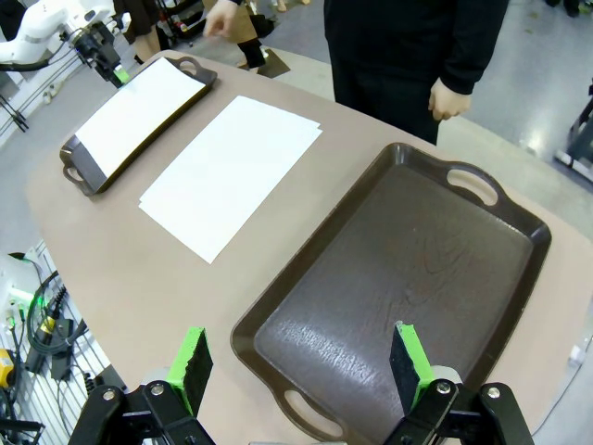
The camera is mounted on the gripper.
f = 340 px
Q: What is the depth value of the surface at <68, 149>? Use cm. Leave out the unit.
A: 70.8
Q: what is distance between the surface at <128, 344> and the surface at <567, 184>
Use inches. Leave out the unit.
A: 70.6
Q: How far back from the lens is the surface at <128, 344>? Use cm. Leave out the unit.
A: 51.1
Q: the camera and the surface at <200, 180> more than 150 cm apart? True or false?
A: false
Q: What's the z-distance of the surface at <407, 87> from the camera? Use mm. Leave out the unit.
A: 656
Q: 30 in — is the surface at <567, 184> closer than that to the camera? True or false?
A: false
